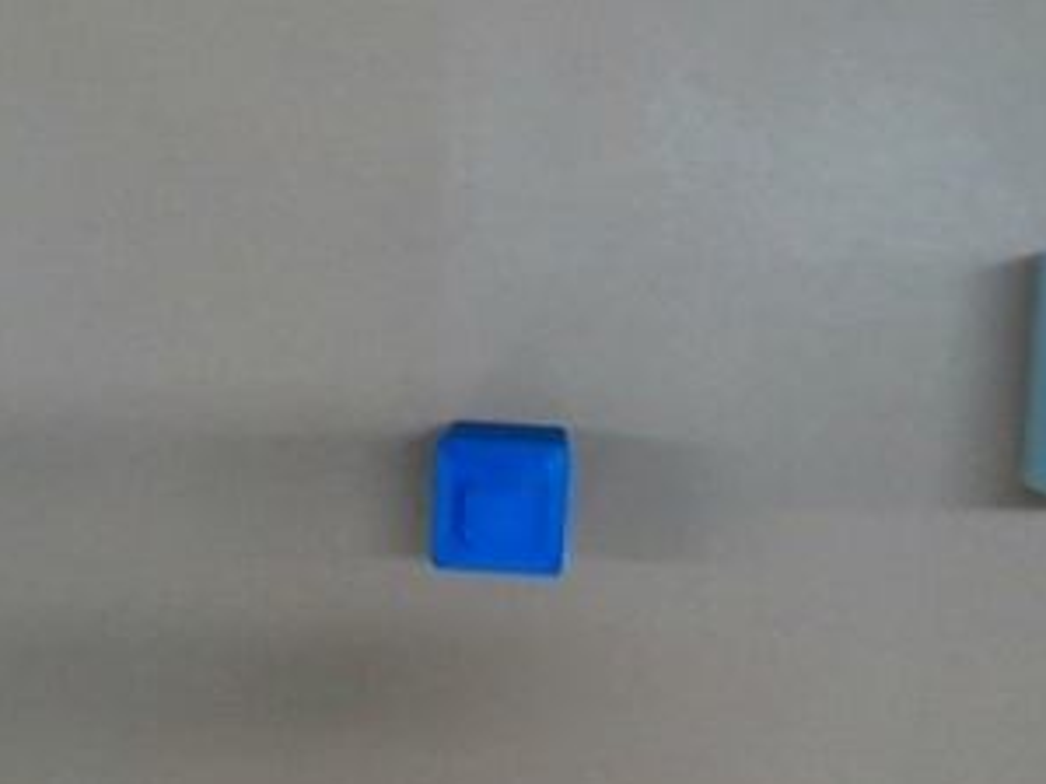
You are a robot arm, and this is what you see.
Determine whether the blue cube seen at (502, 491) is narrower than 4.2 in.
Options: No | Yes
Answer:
Yes
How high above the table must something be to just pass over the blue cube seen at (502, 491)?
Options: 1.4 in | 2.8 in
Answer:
2.8 in
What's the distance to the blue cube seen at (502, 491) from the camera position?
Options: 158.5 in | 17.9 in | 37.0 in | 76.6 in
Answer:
17.9 in
